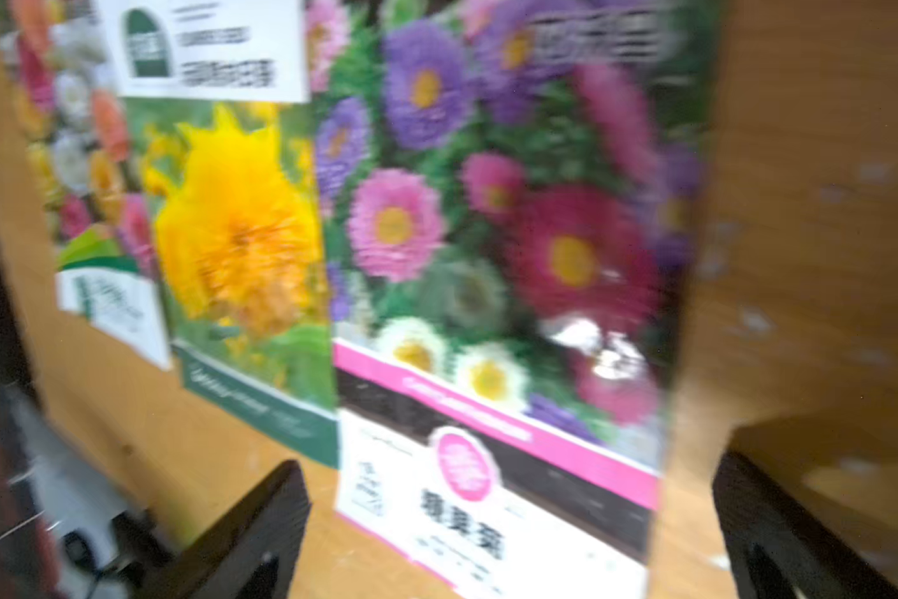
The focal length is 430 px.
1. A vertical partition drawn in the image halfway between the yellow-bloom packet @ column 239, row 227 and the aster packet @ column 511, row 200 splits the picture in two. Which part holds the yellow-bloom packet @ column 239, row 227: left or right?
left
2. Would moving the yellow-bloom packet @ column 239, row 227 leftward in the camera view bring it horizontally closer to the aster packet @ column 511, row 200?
no
